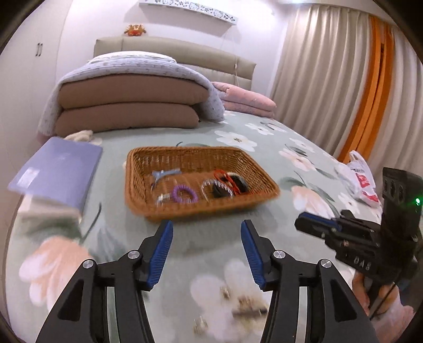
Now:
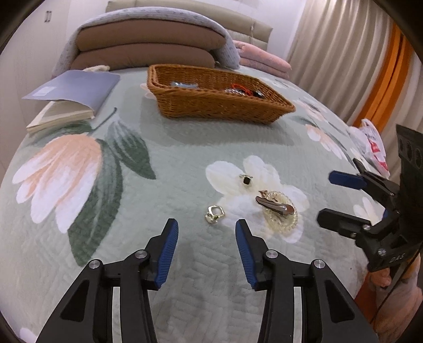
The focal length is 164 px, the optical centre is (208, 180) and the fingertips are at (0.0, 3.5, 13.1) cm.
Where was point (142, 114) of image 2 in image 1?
[127, 217]
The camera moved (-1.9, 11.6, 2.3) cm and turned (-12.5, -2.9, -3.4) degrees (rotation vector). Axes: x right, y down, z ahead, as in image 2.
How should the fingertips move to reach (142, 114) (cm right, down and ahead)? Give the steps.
Same point in image 1: (127, 217)
Lens distortion: too large to triangulate
Depth: about 25.4 cm
Right of the camera: about -11.5 cm
Down from the camera: about -11.6 cm
From the fingertips = (right, down, depth) - fingertips = (-11.5, -11.6, 25.4) - (0.0, 3.5, 13.1) = (-11.5, -15.1, 12.3) cm
Would closing now pinch that exact spot? no
